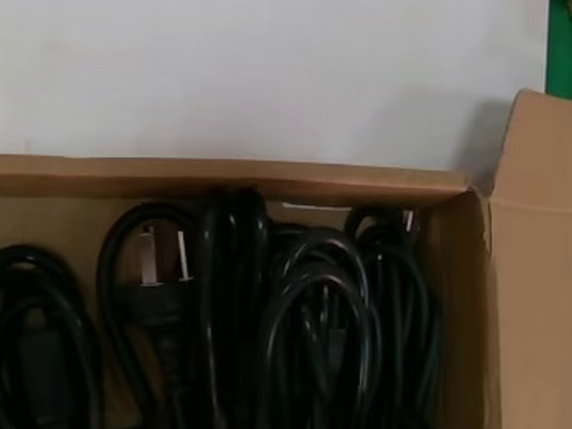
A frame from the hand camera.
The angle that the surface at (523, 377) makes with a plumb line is 71 degrees.
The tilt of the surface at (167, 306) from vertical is 82 degrees.
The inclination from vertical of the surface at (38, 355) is 88 degrees.
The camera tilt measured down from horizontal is 76 degrees.
